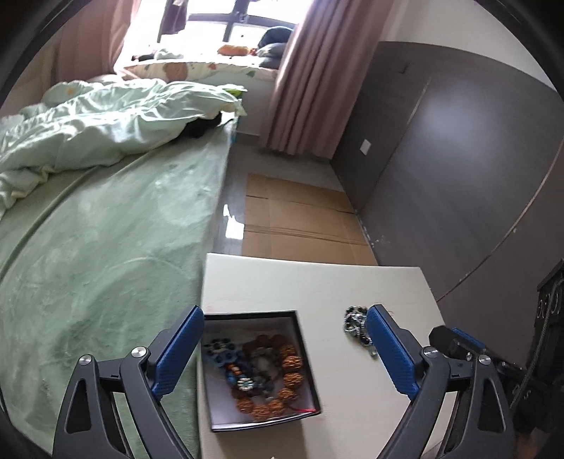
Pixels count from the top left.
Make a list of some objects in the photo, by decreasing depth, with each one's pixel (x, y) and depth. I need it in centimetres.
gray pillow: [270, 63]; 112.7 cm
flattened brown cardboard: [286, 220]; 108.8 cm
silver black bead bracelet: [355, 317]; 29.0 cm
black open box: [224, 415]; 15.8 cm

